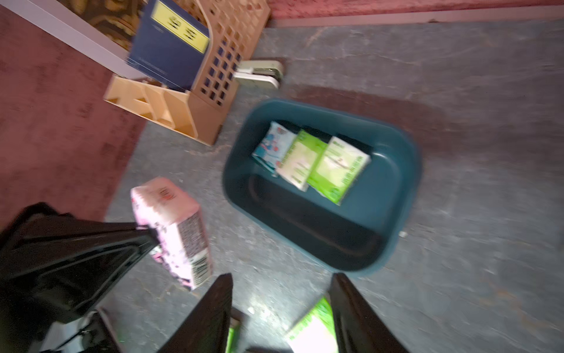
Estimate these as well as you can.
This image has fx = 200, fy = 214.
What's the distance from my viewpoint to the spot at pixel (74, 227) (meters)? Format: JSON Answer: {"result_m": 0.146}
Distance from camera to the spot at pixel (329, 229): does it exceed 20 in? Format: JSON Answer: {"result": false}
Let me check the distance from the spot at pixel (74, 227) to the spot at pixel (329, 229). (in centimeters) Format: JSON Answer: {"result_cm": 26.1}
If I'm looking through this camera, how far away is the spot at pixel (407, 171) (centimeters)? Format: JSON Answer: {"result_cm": 23.0}
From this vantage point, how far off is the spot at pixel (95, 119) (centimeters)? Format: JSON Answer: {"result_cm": 52.5}
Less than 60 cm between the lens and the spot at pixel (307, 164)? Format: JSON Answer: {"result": true}
